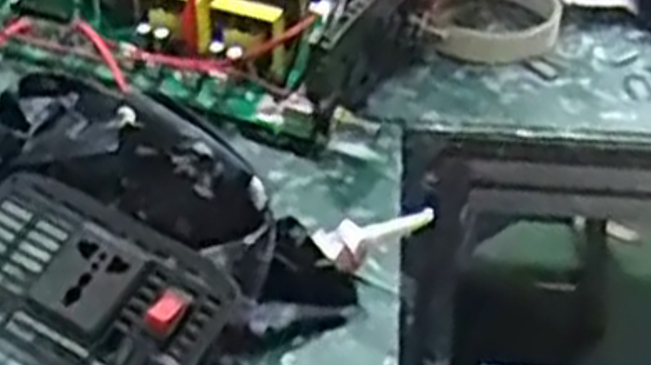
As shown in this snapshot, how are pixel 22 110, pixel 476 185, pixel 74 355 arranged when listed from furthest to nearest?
pixel 476 185
pixel 22 110
pixel 74 355

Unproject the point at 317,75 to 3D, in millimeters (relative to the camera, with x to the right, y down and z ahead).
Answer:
(-4, -56, 636)

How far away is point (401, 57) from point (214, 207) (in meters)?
0.207

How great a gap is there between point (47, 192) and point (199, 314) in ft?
0.314

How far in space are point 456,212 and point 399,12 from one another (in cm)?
11.7

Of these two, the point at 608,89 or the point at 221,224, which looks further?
the point at 608,89

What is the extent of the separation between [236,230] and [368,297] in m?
0.074

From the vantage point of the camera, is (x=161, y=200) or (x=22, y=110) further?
(x=22, y=110)

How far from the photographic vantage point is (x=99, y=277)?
510mm

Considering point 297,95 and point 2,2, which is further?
point 2,2

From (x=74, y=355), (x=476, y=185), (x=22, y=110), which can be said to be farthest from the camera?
(x=476, y=185)

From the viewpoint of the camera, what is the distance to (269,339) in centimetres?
52.0

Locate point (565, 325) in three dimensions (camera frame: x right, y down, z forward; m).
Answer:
(0.303, 0.182, 1.574)

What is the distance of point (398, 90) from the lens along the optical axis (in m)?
0.681

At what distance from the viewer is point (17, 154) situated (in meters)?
0.591

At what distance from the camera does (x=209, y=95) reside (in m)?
0.651

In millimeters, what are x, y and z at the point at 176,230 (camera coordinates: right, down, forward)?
(-66, 21, 535)

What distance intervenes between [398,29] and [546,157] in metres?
0.107

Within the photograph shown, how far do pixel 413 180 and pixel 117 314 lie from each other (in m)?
0.235

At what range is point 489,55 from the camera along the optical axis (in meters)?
0.714

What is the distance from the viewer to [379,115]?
66.7 centimetres

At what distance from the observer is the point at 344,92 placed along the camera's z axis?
0.637m

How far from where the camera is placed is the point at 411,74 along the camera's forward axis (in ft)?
2.279
